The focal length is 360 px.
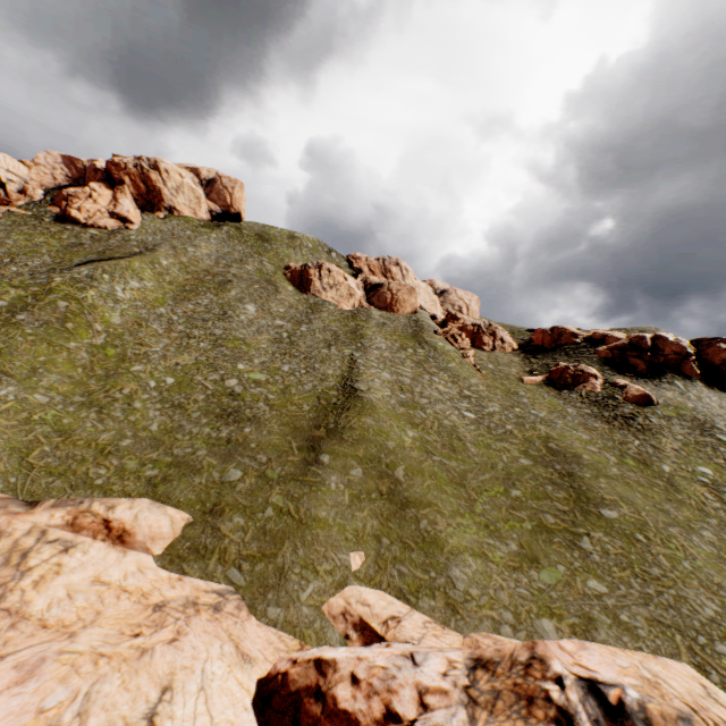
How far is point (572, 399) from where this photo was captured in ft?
146

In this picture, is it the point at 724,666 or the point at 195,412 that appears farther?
the point at 195,412

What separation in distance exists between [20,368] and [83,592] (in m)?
23.0

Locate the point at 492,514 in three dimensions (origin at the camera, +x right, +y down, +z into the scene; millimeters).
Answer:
(9130, 10645, 25516)

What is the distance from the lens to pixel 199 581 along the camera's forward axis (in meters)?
18.2

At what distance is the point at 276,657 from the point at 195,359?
1217 inches

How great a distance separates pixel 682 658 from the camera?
17203 millimetres

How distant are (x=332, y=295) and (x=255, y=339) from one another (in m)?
21.4

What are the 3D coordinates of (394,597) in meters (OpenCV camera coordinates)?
(1.63, 12.21, 18.92)

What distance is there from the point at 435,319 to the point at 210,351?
3889cm

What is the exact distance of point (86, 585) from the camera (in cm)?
1588

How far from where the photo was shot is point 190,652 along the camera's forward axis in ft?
39.0

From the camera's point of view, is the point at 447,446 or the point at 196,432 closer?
the point at 196,432

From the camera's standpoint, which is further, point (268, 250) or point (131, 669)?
point (268, 250)

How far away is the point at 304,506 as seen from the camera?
23375mm

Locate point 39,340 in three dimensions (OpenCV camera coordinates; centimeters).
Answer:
(-2880, -197, 3228)

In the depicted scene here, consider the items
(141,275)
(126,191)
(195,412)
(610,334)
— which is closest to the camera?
(195,412)

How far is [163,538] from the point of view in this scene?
20.1 metres

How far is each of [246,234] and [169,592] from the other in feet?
237

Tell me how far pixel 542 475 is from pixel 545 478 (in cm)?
30

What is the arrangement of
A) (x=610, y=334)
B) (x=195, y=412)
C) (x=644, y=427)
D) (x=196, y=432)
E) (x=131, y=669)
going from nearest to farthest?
(x=131, y=669) < (x=196, y=432) < (x=195, y=412) < (x=644, y=427) < (x=610, y=334)

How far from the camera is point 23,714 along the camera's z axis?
9156 mm

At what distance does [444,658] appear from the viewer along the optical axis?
1296 cm
